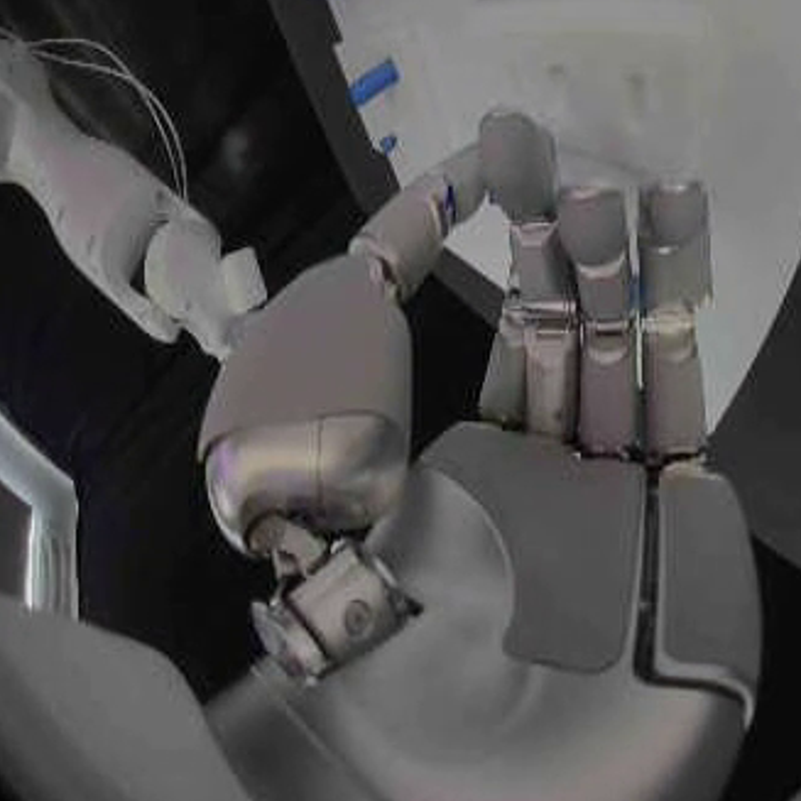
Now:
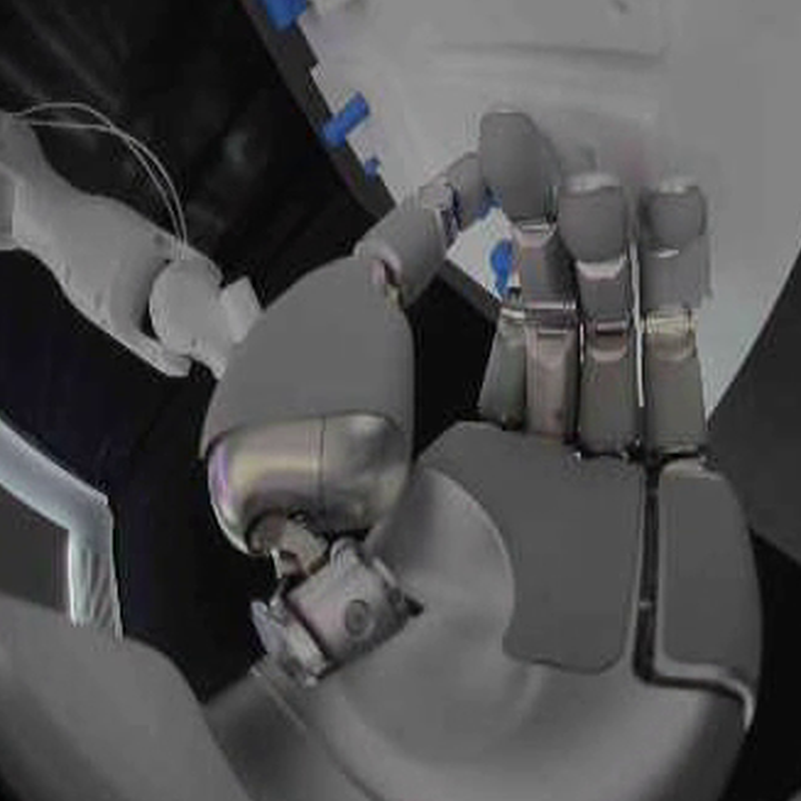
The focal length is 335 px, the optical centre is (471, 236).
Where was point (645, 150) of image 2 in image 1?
[684, 73]
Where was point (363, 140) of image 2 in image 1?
[382, 111]
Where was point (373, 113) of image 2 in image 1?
[400, 78]
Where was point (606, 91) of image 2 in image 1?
[647, 24]
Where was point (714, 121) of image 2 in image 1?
[744, 45]
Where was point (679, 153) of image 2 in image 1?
[713, 80]
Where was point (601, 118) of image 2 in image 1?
[644, 45]
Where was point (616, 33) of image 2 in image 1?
out of view
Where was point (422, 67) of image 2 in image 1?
[461, 22]
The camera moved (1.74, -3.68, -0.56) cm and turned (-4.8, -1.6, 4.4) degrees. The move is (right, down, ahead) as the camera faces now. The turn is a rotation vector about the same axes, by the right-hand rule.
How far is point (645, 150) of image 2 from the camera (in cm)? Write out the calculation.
Match in image 1: (684, 73)
Lens distortion: too large to triangulate
Depth by eye ≈ 9.6 cm
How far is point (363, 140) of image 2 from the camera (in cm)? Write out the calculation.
Match in image 1: (382, 111)
Lens distortion: too large to triangulate
Depth by eye ≈ 30.8 cm
